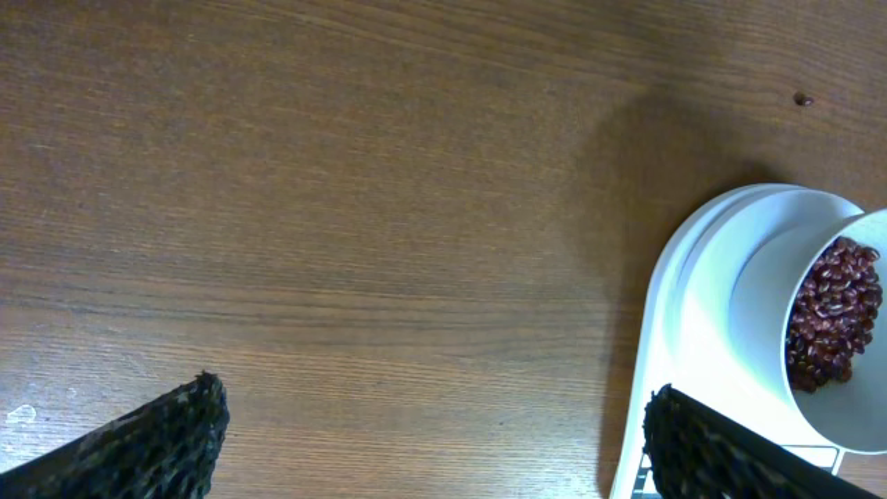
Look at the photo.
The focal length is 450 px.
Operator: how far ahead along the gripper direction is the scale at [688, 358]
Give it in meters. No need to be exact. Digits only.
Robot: 0.13
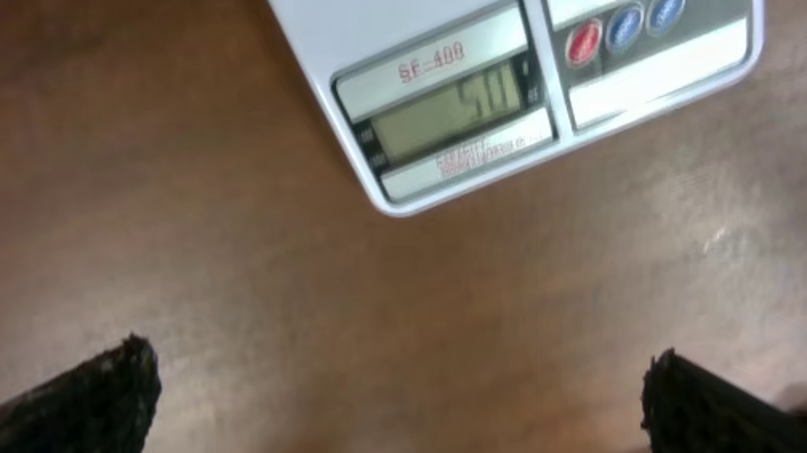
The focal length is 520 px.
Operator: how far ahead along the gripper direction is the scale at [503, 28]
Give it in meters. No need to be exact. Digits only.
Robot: 0.11
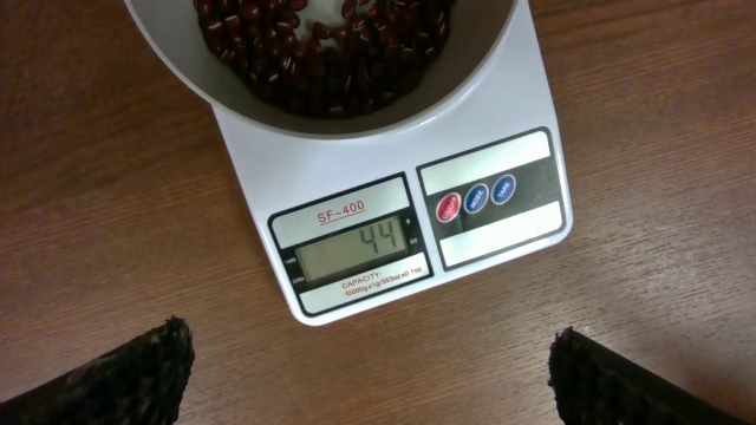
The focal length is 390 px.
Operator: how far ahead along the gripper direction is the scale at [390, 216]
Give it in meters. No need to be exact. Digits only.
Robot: 0.10
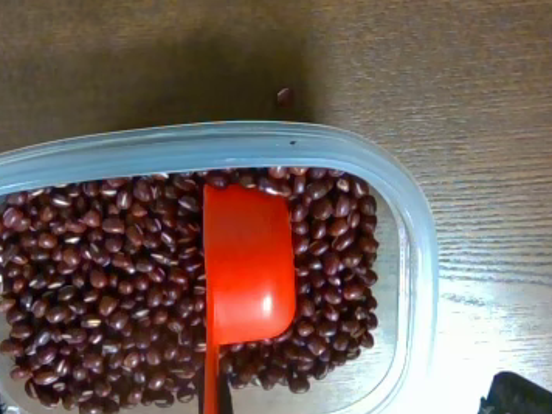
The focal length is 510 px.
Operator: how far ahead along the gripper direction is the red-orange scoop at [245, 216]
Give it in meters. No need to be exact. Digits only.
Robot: 0.08
